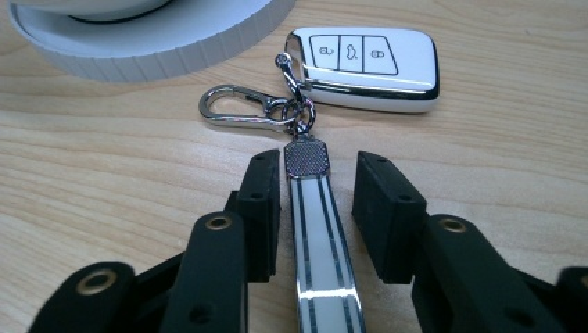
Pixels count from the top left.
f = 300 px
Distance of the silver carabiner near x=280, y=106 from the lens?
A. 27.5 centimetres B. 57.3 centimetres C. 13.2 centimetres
C
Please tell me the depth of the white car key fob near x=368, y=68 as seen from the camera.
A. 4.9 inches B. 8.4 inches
A
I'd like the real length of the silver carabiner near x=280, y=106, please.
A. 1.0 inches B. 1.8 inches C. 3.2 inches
B
